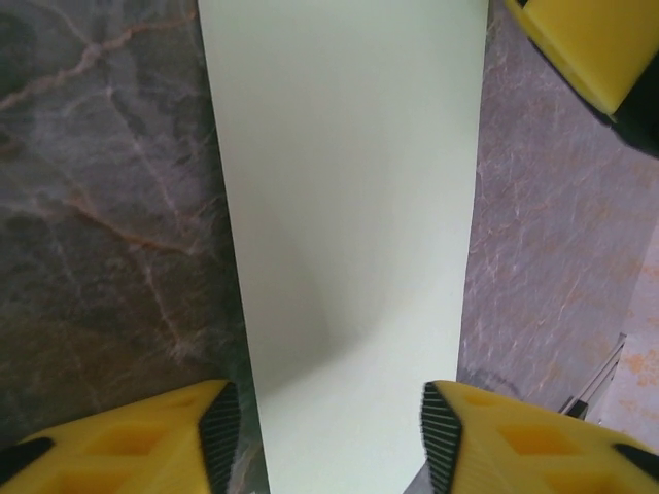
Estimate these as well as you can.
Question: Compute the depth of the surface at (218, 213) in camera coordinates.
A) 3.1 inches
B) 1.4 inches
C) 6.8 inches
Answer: A) 3.1 inches

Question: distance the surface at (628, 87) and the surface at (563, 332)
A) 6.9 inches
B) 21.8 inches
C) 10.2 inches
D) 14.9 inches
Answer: C) 10.2 inches

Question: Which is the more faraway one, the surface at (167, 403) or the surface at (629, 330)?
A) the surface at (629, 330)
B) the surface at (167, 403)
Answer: A) the surface at (629, 330)

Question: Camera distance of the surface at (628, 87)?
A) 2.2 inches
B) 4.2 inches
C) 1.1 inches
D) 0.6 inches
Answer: B) 4.2 inches

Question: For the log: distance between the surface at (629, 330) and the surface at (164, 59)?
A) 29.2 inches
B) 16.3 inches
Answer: A) 29.2 inches

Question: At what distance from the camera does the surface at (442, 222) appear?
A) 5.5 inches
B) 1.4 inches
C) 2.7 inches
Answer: A) 5.5 inches

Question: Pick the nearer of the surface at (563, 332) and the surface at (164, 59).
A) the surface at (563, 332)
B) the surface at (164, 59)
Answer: B) the surface at (164, 59)

